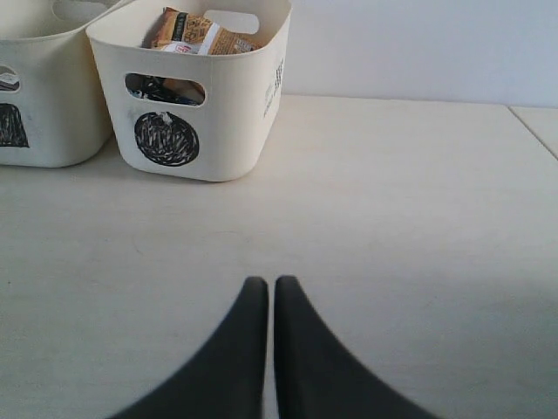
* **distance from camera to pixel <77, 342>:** 30 cm
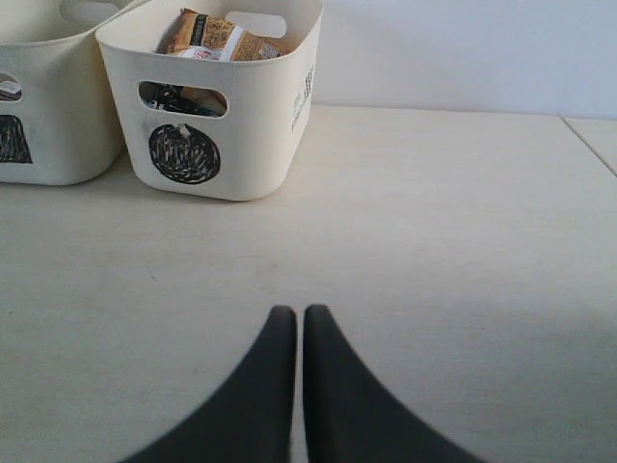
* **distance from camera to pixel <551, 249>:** 43 cm
